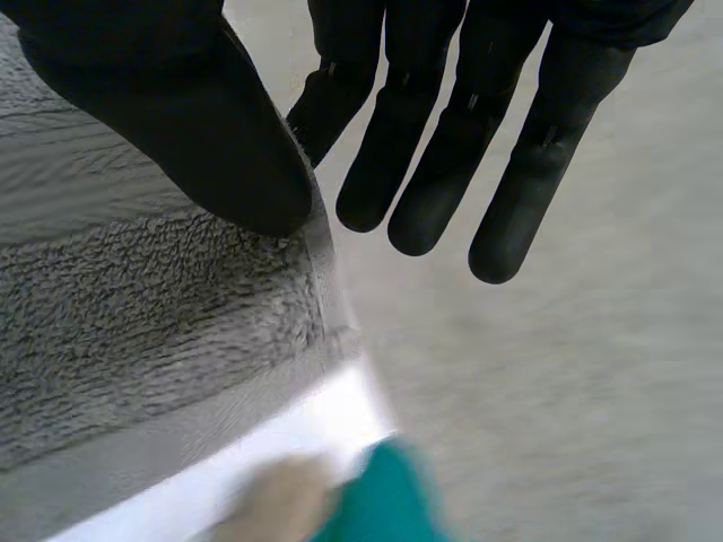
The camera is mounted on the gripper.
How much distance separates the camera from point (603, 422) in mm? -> 538 mm
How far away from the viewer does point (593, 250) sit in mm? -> 519 mm
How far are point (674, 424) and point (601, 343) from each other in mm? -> 120 mm
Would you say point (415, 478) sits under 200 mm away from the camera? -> nope
